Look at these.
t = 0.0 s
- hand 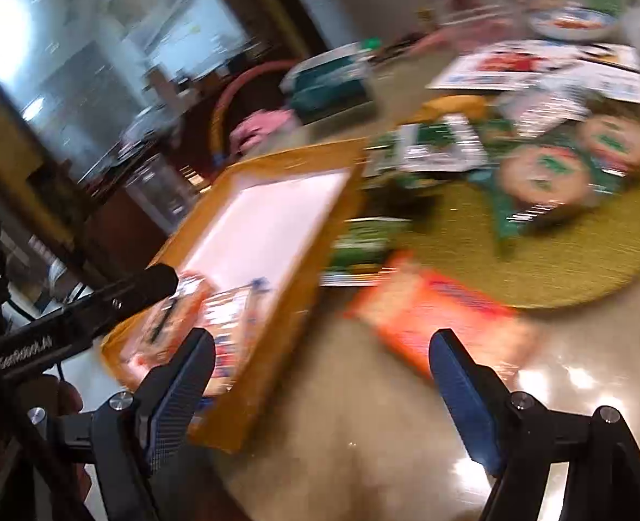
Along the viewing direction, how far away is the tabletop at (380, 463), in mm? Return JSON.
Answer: {"estimate_mm": 188}
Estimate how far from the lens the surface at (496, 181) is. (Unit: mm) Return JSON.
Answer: {"estimate_mm": 231}
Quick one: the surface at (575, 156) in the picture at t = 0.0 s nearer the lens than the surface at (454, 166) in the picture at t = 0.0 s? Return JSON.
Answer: {"estimate": true}
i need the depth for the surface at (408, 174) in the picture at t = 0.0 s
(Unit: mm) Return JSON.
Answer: {"estimate_mm": 275}
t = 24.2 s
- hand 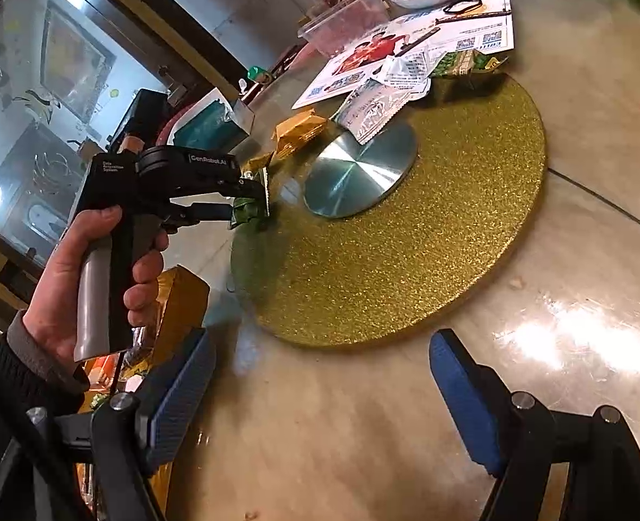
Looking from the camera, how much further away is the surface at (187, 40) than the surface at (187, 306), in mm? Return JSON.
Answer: {"estimate_mm": 1113}
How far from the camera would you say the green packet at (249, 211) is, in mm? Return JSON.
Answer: {"estimate_mm": 328}
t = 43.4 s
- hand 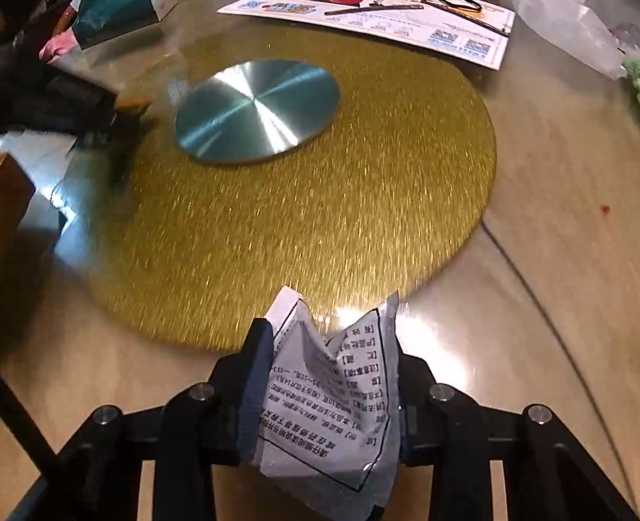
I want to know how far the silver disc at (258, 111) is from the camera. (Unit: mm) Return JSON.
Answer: {"estimate_mm": 199}
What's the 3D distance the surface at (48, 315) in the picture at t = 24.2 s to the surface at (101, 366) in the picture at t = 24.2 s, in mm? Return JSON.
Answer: {"estimate_mm": 209}
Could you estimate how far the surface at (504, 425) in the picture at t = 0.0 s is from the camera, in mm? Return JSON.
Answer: {"estimate_mm": 62}
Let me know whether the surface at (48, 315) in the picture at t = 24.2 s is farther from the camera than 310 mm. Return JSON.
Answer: {"estimate": false}
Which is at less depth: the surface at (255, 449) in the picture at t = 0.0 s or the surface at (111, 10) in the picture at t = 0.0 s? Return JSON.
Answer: {"estimate": "surface at (255, 449) in the picture at t = 0.0 s"}
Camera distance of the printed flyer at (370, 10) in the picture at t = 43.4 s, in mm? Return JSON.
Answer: {"estimate_mm": 269}
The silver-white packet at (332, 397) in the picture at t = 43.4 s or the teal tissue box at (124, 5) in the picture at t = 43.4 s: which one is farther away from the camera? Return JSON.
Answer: {"estimate": "teal tissue box"}
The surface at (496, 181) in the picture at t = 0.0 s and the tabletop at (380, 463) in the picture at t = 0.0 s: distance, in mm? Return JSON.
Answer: {"estimate_mm": 221}
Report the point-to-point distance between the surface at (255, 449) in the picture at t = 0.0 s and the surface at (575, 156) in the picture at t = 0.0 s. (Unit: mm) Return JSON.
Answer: {"estimate_mm": 344}
